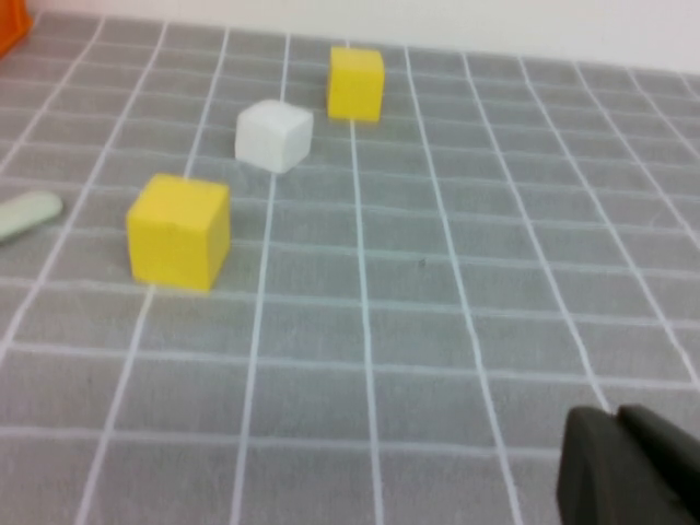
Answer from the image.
Input: Of the spot at <38, 219> and the spot at <605, 439>, which sits deeper in the scene?
Output: the spot at <38, 219>
Input: Which of these two is further from the camera: the spot at <18, 154>, the spot at <139, 244>?
Output: the spot at <18, 154>
Input: How far off is the spot at <18, 154> from the spot at <432, 112> in millimeters? No need to be exact.
Output: about 267 mm
Input: I want to know how far the spot at <139, 244> is from the spot at <38, 219>. (in millimeters) No need to be exact.
Output: about 70 mm
Input: Looking at this photo, what's the depth of the spot at <522, 225> in millimeters? No need to be exact.
Output: about 372 mm
Input: Work out how much farther the spot at <432, 112> lies from the camera than the spot at <253, 298> does. (in millimeters) No need to be exact.
Output: about 171 mm
